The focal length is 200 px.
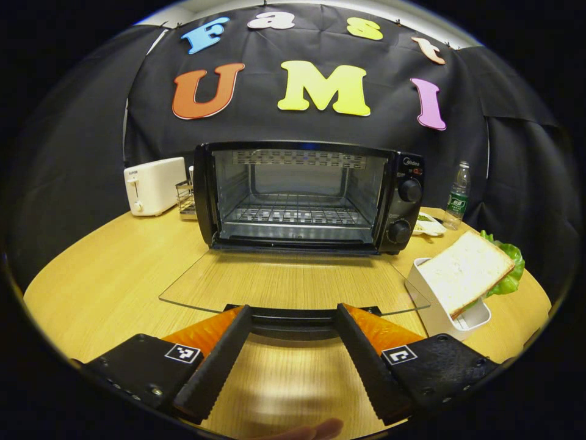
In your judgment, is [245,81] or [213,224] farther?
[245,81]

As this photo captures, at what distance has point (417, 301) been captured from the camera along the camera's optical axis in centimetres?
18.7

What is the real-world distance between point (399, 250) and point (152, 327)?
384mm

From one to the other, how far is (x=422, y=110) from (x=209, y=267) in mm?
873

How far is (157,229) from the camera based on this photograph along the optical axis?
37.3 centimetres

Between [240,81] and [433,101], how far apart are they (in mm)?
755

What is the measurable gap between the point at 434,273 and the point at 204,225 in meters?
0.333

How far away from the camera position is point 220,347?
0.252ft

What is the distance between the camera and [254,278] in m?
0.253

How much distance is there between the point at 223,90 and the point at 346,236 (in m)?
0.699

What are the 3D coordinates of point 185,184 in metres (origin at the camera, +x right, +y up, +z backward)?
(-0.262, 0.098, -0.420)

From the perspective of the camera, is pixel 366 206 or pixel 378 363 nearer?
pixel 378 363

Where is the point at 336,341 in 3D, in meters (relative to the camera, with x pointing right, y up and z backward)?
(0.044, -0.140, -0.160)

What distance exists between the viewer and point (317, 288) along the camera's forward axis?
23.6cm

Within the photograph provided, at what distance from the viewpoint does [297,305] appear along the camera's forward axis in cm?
20.8

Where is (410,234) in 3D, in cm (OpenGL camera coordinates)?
(18.0, -2.4, -26.0)

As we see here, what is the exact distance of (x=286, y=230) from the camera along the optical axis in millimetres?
310

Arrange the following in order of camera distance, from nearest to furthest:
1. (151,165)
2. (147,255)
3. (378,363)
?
1. (378,363)
2. (147,255)
3. (151,165)

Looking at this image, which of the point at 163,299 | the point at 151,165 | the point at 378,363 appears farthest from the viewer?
the point at 151,165

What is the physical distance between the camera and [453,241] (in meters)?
0.339

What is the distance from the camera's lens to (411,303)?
19.4 cm

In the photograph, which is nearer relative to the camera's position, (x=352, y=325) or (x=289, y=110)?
(x=352, y=325)

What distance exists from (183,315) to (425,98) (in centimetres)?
98.7
